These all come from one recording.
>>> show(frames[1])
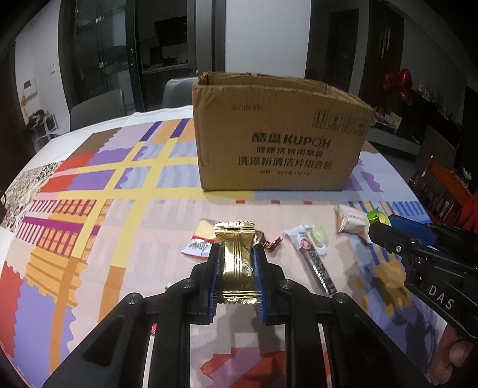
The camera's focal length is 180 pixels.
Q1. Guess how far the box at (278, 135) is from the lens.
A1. ~20.1 centimetres

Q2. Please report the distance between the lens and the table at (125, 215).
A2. ~23.4 centimetres

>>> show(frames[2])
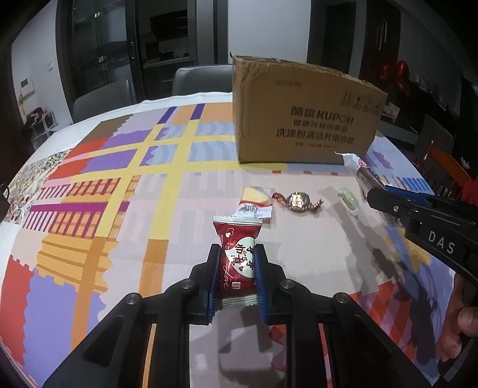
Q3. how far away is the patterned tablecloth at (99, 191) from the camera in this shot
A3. ~23.9 centimetres

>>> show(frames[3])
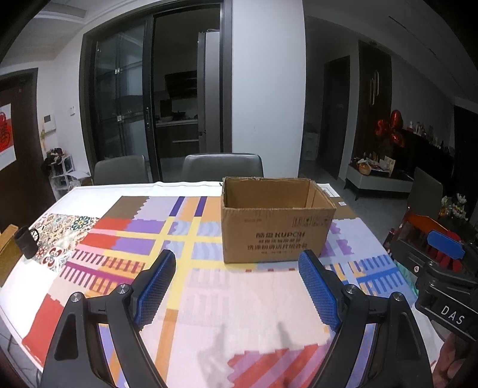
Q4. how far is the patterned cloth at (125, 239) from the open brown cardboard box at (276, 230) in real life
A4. ~42.2 centimetres

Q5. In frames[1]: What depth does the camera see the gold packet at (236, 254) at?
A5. ~11.8 centimetres

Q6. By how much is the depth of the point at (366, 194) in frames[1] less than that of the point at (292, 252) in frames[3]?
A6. 11.4 centimetres

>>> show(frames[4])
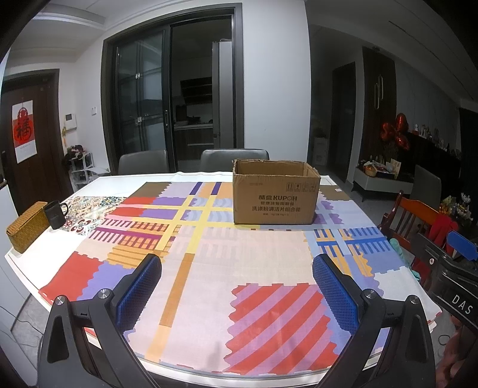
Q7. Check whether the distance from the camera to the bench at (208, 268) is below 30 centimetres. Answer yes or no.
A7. no

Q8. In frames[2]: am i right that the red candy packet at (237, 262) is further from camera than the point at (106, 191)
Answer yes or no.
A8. no

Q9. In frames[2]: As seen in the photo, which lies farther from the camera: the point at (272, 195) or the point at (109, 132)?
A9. the point at (109, 132)

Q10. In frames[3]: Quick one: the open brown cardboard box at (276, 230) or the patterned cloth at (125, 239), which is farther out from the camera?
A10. the patterned cloth

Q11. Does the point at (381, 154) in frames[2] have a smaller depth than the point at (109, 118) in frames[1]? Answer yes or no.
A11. yes

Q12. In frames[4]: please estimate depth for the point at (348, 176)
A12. ~261.2 centimetres

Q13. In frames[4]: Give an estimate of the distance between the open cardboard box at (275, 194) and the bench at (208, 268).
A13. ~24.9 centimetres

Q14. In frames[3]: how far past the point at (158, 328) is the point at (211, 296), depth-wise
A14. ~7.4 centimetres

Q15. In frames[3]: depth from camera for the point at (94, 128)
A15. ~140.8 centimetres

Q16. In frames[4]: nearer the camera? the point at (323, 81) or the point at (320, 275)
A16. the point at (320, 275)

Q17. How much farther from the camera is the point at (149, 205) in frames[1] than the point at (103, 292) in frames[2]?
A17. 11.1 centimetres

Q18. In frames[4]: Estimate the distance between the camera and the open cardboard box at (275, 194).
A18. ~47.0 centimetres

